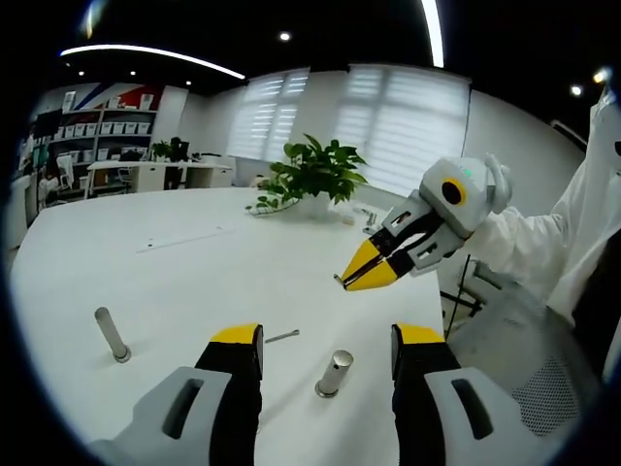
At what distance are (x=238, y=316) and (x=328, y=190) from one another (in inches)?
24.92

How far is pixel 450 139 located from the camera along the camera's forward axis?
1.816m

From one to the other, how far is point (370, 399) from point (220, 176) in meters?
3.164

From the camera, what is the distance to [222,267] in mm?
356

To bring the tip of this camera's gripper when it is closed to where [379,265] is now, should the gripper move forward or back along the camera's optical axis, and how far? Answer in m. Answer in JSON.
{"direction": "forward", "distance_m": 0.073}

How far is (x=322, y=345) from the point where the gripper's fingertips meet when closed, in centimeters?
15.8

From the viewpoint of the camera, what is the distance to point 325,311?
0.321 metres

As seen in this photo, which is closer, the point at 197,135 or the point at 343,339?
the point at 343,339

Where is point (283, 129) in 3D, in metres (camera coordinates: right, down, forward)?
(-0.611, -1.655, 2.813)

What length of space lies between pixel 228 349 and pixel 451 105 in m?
2.773

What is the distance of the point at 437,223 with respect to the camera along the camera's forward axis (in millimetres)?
201

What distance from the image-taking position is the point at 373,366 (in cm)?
22.5

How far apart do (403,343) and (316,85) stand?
329.3cm

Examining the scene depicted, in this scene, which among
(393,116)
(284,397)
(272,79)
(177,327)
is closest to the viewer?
(284,397)

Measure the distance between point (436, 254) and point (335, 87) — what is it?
301.0 centimetres

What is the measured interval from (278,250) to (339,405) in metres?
0.387

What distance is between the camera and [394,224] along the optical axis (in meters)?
0.204

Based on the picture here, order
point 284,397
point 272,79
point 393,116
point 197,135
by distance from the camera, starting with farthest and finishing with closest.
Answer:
point 197,135, point 272,79, point 393,116, point 284,397

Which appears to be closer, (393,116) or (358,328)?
(358,328)

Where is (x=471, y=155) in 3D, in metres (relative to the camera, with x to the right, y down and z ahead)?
(1.664, -0.918, 1.743)

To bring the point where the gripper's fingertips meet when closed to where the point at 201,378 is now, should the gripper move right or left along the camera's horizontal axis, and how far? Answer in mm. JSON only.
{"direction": "left", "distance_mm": 47}

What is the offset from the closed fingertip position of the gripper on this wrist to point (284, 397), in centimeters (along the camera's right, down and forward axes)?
(-4.3, 10.5, 4.4)

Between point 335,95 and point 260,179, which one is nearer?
point 260,179

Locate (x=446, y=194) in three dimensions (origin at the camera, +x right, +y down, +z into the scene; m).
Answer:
(0.115, -0.040, 0.164)

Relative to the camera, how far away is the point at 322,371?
8.10 inches

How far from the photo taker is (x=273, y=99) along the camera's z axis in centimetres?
285.0

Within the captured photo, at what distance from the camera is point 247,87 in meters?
3.104
